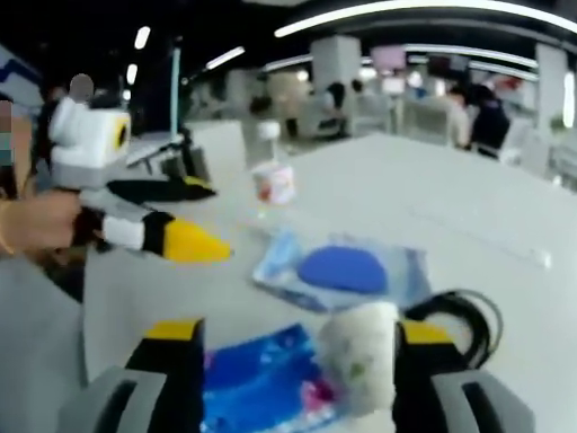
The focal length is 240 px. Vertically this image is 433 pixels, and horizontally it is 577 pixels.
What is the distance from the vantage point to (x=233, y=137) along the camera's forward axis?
1885mm

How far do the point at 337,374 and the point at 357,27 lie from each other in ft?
18.216

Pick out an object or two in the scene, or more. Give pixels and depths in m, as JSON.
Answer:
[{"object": "blue packet", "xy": [260, 387], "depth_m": 0.153}]

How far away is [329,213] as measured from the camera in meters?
0.428

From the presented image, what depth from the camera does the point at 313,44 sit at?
3.976 m

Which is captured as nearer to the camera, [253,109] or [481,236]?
[481,236]

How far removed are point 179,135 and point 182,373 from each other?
612 millimetres

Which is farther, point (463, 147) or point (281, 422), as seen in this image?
point (463, 147)

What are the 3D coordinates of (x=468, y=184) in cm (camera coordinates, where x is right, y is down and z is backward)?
(45.4, -8.2, -47.8)

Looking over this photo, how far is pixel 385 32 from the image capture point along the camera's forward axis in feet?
11.927

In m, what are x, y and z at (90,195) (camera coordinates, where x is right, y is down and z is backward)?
(-0.161, -0.017, -0.145)

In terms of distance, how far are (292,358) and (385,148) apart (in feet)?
2.570

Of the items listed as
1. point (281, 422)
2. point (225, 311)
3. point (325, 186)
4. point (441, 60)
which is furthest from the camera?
point (441, 60)

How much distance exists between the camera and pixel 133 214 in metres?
0.151

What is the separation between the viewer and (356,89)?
2.447 m

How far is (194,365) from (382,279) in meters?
0.239

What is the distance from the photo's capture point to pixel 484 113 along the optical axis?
4.415 ft

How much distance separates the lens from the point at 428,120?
5.859 feet
